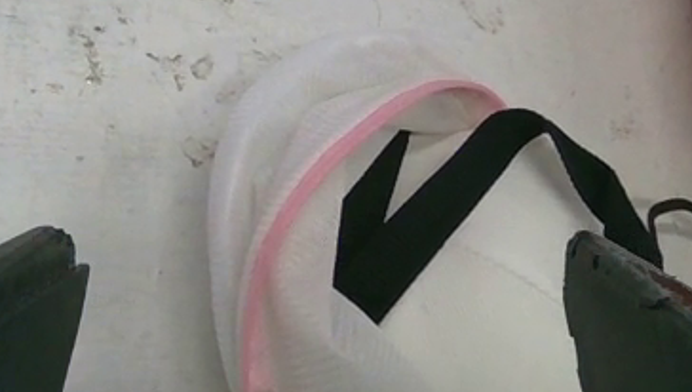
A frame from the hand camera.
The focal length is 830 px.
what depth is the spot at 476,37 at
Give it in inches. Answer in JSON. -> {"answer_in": 14.3}
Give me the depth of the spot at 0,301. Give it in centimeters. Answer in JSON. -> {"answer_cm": 11.6}
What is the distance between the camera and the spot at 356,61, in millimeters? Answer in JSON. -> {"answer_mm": 272}
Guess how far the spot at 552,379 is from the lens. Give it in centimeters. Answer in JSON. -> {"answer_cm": 25.3}
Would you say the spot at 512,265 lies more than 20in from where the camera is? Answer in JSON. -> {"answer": false}
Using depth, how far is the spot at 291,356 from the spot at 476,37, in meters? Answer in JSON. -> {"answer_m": 0.196}
